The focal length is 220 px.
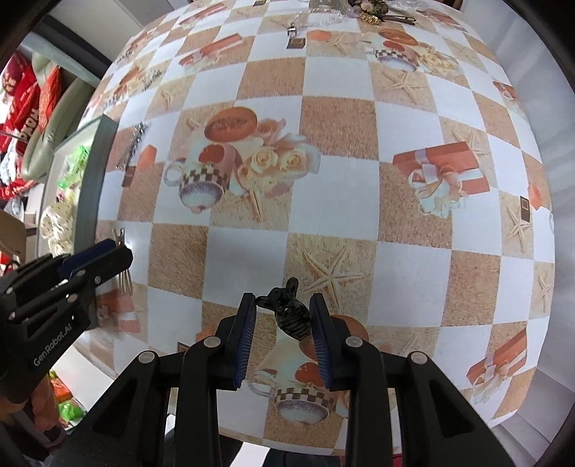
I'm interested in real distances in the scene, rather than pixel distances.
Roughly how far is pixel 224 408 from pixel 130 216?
21.6 cm

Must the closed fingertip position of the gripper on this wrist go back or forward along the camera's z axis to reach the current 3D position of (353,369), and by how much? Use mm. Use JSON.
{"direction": "back", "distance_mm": 66}

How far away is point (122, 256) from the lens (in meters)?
0.133

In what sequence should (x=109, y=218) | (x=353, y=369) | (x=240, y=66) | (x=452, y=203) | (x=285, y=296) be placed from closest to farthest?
(x=353, y=369) < (x=285, y=296) < (x=452, y=203) < (x=240, y=66) < (x=109, y=218)

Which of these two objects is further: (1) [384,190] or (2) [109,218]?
(2) [109,218]

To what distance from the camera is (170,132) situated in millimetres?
195

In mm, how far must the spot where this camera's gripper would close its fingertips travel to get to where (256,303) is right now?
18

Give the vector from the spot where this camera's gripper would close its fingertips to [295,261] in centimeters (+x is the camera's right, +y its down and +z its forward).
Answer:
(0.9, -2.4, 3.3)

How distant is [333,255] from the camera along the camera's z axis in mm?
157

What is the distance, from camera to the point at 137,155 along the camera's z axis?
0.203 meters

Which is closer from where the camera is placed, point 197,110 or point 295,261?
point 295,261

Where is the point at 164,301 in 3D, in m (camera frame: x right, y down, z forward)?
(-0.111, 0.053, 0.183)

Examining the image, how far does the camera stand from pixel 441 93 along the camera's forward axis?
14.3 cm

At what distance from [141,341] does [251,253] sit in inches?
6.37

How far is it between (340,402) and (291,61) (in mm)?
328

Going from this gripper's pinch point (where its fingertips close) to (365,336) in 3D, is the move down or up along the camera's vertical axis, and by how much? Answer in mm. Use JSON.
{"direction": "down", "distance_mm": 32}

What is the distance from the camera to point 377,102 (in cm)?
15.6

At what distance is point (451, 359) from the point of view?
129 mm

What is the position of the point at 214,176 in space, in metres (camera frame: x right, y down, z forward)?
(-0.059, -0.060, 0.179)

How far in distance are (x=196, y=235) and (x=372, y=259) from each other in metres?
0.142

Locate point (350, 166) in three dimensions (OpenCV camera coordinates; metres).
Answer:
(0.053, -0.061, 0.158)

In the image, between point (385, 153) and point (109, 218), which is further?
point (109, 218)

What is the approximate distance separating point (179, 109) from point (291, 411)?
322 mm

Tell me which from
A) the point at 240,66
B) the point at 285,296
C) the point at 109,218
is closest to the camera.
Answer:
the point at 285,296

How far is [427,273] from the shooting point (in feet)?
0.467

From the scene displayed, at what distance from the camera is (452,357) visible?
0.129m

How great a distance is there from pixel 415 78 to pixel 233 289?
27.4 centimetres
